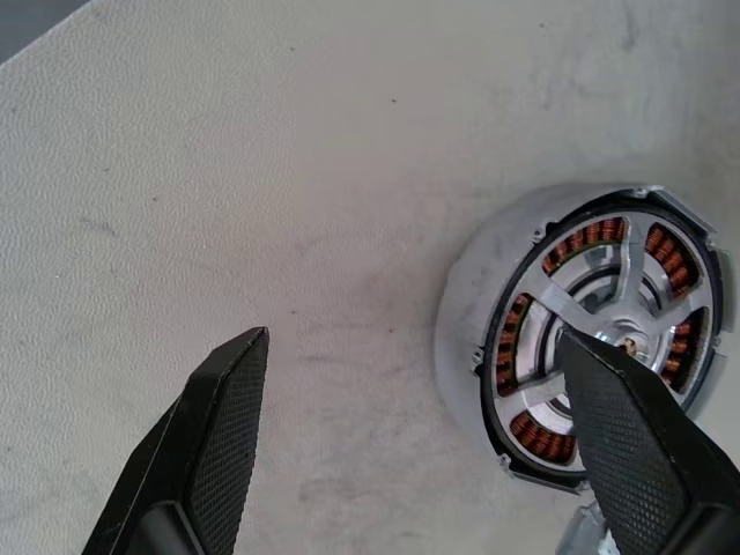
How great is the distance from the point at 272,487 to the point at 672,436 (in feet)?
0.36

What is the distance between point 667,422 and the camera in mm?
71

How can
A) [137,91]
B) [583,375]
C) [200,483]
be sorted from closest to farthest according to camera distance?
[200,483]
[583,375]
[137,91]

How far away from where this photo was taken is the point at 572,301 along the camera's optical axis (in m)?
0.13

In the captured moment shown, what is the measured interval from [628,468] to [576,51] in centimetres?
13.3

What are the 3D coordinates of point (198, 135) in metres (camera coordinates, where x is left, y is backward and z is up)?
(0.044, -0.122, 0.037)

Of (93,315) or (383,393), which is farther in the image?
(383,393)

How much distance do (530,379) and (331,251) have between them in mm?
71

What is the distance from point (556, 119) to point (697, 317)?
79mm

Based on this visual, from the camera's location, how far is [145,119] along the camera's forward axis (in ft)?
0.39

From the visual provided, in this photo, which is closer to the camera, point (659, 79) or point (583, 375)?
point (583, 375)

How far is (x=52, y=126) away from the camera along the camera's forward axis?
11.2 cm

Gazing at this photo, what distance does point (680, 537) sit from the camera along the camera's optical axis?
65 millimetres

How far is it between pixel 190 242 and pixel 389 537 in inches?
4.56

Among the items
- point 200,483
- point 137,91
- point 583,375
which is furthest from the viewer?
point 137,91

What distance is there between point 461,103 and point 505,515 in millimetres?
145

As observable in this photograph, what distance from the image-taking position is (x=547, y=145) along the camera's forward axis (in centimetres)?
15.3

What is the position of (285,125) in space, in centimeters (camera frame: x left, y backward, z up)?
(2.2, -12.8, 4.2)

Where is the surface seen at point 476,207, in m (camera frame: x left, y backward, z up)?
(-0.037, -0.150, 0.022)

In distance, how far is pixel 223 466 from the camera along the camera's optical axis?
74 mm

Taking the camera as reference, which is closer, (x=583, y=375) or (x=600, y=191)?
(x=583, y=375)

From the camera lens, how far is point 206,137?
0.12 metres

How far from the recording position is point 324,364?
143 millimetres
